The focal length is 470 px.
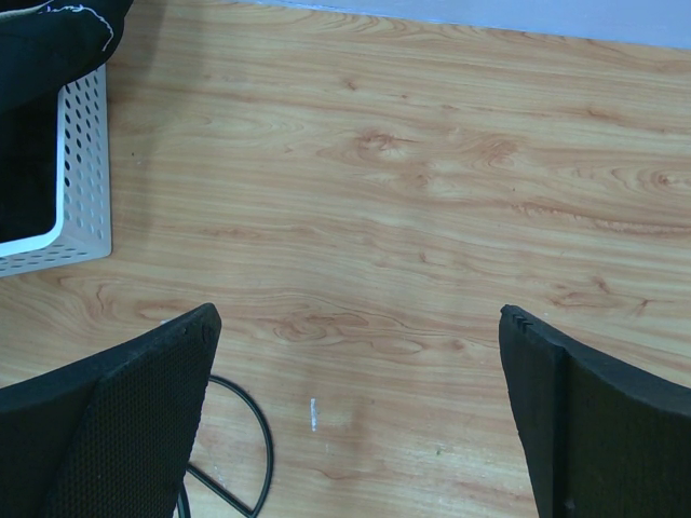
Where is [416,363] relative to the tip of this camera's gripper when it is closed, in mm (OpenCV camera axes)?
(57, 71, 246)

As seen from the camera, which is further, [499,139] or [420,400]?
[499,139]

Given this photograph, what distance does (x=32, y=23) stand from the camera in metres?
0.357

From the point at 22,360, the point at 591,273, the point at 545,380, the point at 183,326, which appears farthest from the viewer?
the point at 22,360

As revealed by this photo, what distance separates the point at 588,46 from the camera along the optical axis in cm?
46.0

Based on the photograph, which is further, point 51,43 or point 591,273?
point 591,273

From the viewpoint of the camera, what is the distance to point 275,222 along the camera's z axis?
1.446 feet

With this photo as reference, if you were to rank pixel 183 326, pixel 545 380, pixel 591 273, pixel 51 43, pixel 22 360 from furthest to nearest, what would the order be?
pixel 22 360
pixel 591 273
pixel 51 43
pixel 183 326
pixel 545 380

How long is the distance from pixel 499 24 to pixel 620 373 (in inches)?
18.87

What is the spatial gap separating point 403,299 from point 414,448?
12.4cm

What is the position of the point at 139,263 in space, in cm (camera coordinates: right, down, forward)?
(-18.9, 0.4, 44.2)

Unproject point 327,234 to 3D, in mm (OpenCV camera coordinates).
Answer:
(-15, -23, 433)

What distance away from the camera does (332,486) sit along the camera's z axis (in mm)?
377

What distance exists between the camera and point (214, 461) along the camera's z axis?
39.0 centimetres

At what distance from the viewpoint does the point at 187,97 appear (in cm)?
48.5

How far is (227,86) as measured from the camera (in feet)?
1.589

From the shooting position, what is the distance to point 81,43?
14.64 inches

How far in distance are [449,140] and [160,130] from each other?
28.9 centimetres

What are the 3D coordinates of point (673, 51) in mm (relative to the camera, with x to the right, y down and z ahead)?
(338, -215, 450)

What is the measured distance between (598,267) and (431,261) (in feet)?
0.495

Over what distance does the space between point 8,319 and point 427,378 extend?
380 mm

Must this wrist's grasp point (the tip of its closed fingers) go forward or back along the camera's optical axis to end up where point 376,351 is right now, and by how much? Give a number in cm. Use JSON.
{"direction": "forward", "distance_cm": 25.2}

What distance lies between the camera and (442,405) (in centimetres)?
38.5

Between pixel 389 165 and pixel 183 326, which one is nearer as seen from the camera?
pixel 183 326

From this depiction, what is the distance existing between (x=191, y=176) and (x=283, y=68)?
14.7 cm

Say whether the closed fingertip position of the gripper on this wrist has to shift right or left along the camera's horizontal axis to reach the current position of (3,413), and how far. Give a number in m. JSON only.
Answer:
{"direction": "left", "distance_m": 0.052}

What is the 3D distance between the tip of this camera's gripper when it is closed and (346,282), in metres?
0.270
